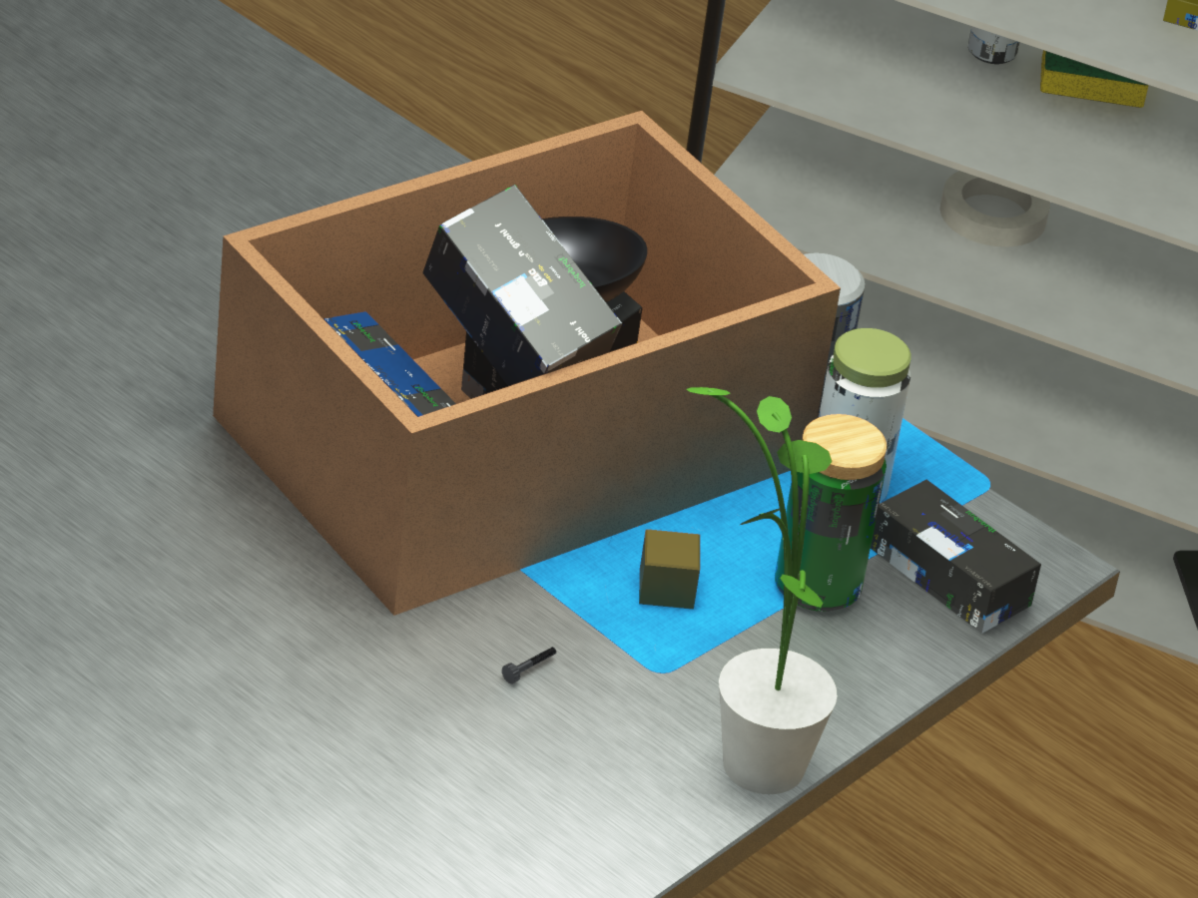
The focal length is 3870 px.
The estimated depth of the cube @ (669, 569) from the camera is 2.82 meters.
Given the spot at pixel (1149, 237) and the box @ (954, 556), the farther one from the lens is the spot at pixel (1149, 237).
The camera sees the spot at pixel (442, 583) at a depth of 2.82 meters.
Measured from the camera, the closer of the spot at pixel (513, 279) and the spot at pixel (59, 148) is the spot at pixel (513, 279).
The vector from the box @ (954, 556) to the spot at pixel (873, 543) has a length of 0.08 meters.
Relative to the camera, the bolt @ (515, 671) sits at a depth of 2.76 meters.
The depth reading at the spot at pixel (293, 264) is 2.90 meters.
